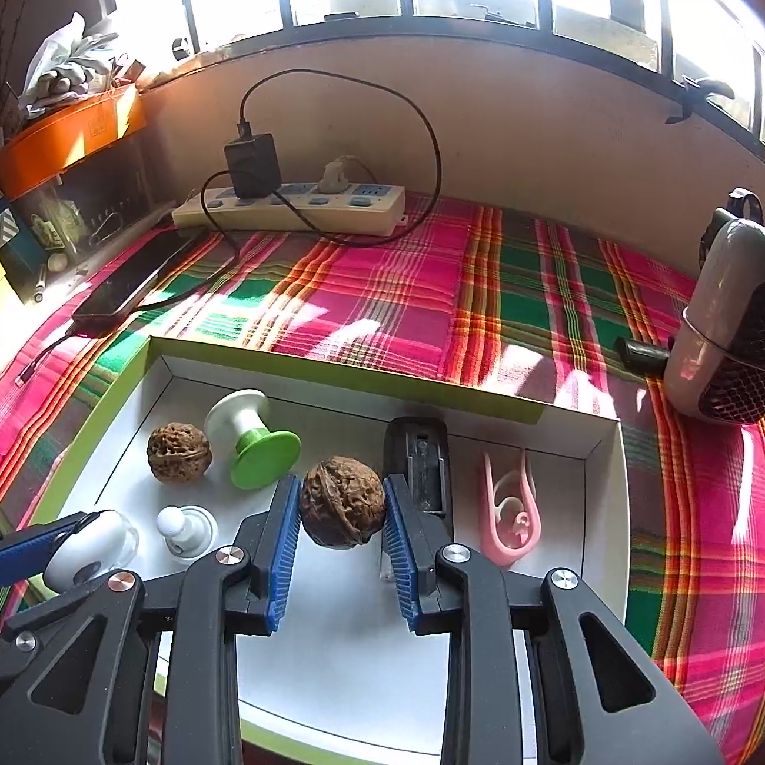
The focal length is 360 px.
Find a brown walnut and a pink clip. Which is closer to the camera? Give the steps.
Brown walnut: pixel (342, 504), depth ≈ 10.2 cm
Pink clip: pixel (511, 506), depth ≈ 12.6 cm
Depths: 10.2 < 12.6
Answer: brown walnut
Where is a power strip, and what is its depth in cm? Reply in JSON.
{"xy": [262, 216], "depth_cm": 32.0}
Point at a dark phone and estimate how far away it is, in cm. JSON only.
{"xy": [135, 283], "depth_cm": 27.3}
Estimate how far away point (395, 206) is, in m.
0.292
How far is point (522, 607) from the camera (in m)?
0.062
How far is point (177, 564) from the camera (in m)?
0.137
